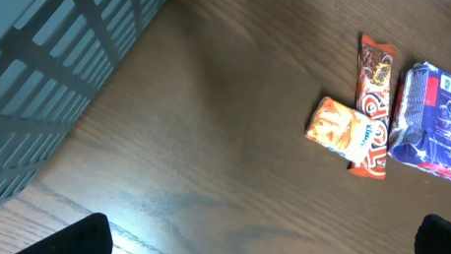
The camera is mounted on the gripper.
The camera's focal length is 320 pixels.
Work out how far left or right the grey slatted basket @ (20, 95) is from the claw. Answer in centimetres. Left 13.1 centimeters
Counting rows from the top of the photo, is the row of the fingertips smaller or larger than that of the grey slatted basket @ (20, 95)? Larger
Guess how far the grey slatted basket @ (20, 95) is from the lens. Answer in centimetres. 17.2 centimeters
